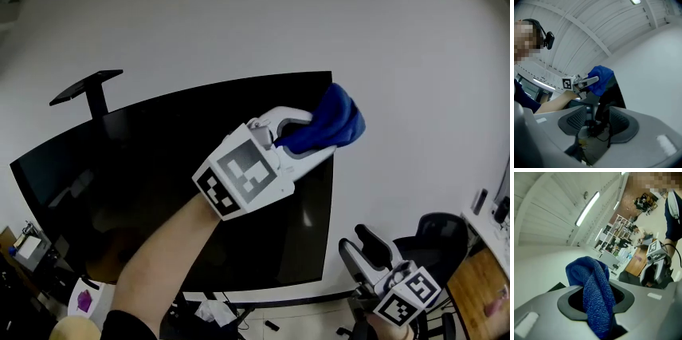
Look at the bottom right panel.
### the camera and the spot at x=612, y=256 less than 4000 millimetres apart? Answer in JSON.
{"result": true}

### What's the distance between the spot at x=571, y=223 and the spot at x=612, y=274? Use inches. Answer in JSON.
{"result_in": 85.5}

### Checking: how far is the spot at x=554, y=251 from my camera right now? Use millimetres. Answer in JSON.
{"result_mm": 1002}

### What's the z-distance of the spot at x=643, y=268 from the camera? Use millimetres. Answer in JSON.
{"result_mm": 906}

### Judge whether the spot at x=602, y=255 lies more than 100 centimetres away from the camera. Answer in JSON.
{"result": true}

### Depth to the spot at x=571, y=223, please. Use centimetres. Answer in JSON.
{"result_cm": 143.8}

